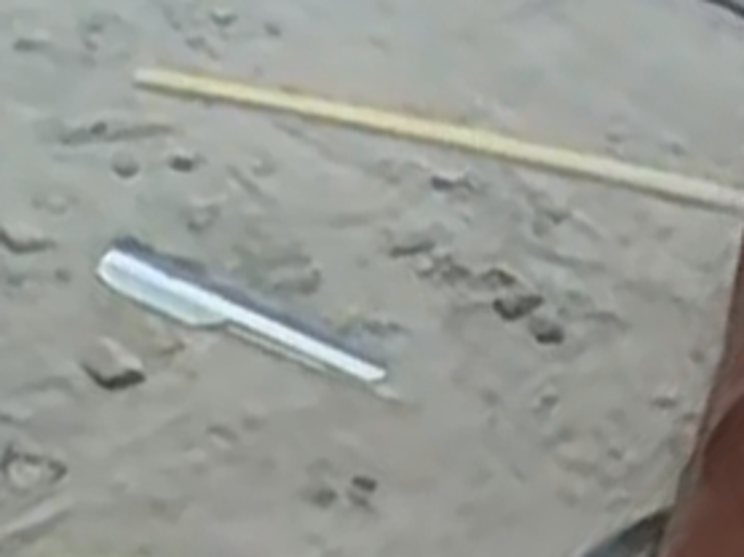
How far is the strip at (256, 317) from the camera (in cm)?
69.7
